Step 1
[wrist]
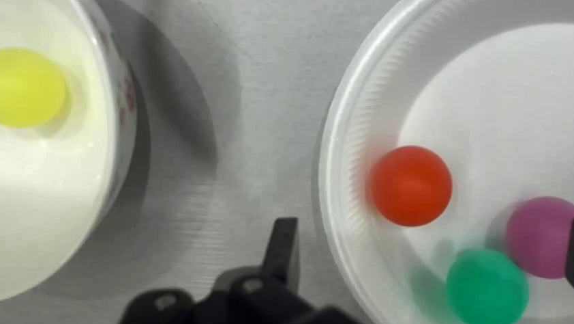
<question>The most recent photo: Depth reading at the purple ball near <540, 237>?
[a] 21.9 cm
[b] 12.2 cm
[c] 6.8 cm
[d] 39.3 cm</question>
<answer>a</answer>
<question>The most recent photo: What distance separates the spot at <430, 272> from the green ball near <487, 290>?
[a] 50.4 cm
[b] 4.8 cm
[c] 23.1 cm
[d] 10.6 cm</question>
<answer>b</answer>
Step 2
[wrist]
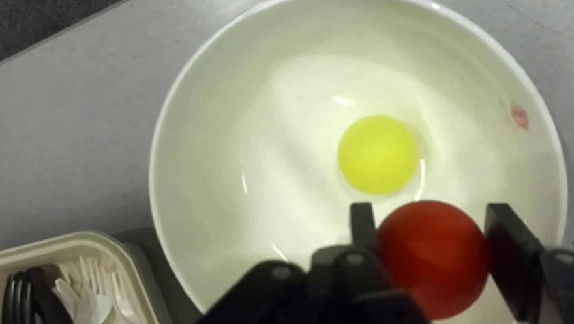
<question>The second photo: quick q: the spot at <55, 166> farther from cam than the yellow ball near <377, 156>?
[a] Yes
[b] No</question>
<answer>a</answer>
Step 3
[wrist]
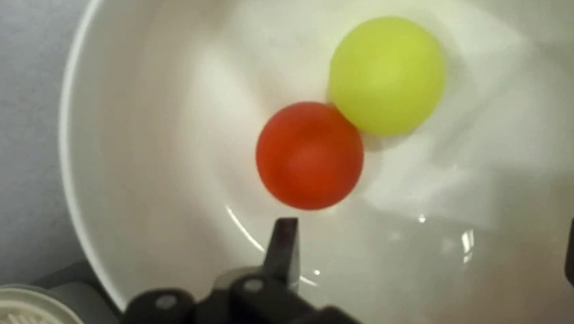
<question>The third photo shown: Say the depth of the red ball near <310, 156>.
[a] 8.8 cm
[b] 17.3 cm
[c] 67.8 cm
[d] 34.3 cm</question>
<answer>b</answer>
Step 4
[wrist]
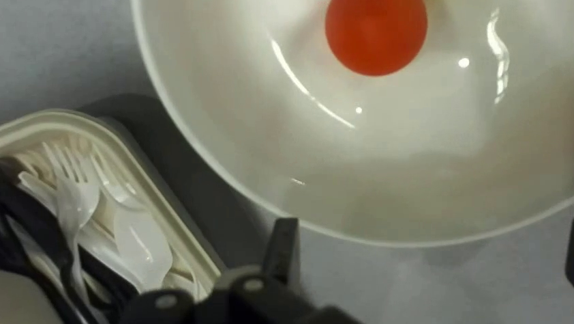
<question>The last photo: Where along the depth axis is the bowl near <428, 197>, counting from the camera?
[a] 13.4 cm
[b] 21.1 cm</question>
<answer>b</answer>
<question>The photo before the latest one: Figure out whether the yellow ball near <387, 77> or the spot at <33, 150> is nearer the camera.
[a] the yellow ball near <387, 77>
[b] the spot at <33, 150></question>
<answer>a</answer>
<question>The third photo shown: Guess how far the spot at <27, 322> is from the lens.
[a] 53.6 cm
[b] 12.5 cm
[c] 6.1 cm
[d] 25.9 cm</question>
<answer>d</answer>
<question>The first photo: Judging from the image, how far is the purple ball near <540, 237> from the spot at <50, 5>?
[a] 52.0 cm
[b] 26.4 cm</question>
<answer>b</answer>
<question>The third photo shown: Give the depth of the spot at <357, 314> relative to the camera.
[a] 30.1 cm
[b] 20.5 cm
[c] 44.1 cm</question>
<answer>b</answer>
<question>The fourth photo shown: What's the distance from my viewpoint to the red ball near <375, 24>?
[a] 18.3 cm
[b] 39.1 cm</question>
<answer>a</answer>
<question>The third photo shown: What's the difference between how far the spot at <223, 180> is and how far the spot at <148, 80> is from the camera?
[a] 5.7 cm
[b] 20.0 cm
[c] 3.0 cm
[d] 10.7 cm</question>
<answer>c</answer>
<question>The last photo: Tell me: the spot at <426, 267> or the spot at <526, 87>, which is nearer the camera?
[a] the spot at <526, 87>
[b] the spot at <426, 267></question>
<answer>a</answer>
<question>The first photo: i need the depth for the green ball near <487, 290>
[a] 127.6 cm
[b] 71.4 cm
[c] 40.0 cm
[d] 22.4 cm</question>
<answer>d</answer>
